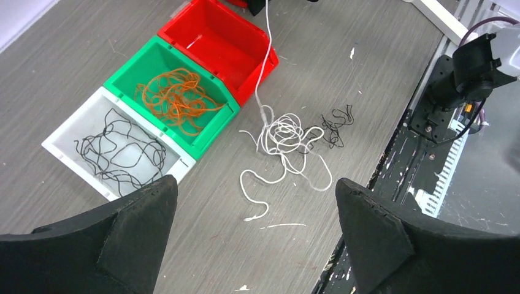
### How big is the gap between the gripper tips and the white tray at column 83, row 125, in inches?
about 14.7in

